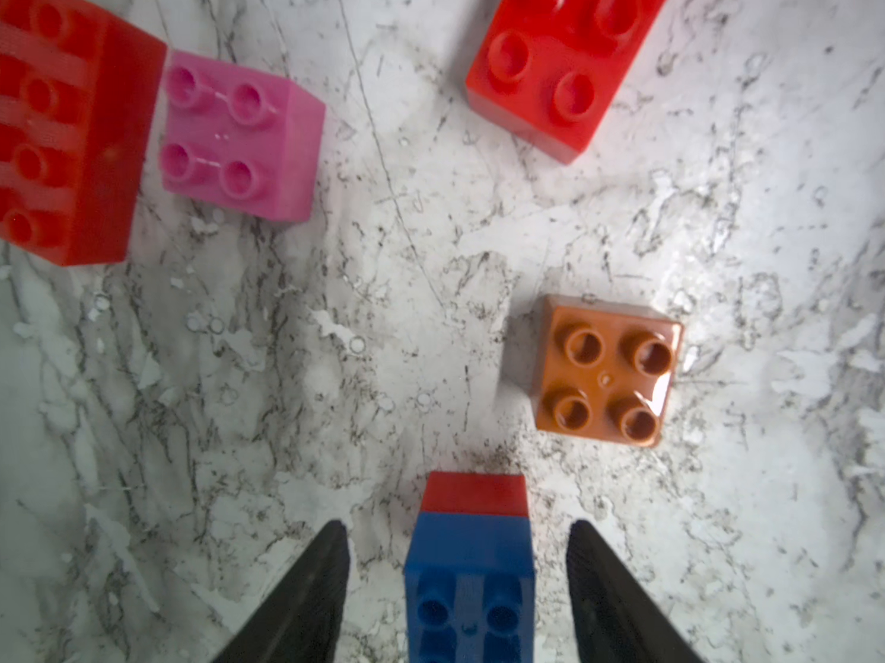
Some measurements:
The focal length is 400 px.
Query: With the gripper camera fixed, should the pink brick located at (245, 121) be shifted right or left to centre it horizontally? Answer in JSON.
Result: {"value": "right"}
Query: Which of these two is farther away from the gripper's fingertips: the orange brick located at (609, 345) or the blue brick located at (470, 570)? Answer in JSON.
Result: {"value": "orange brick"}
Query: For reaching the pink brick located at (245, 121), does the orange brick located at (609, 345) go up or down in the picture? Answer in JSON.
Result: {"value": "up"}
